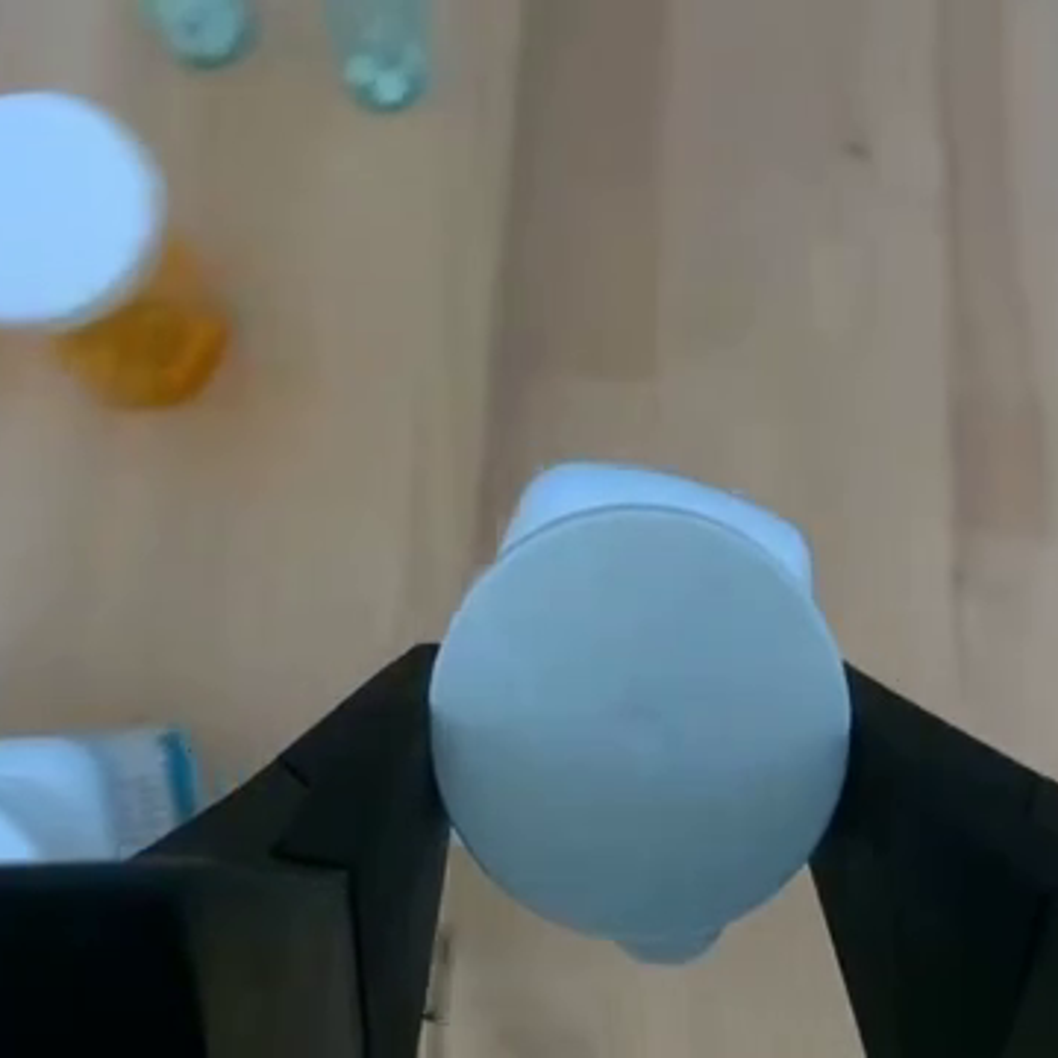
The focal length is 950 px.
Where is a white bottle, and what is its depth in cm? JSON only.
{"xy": [633, 739], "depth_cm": 8.7}
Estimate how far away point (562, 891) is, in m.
0.087
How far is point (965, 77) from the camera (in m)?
0.319
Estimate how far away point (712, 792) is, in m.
0.087
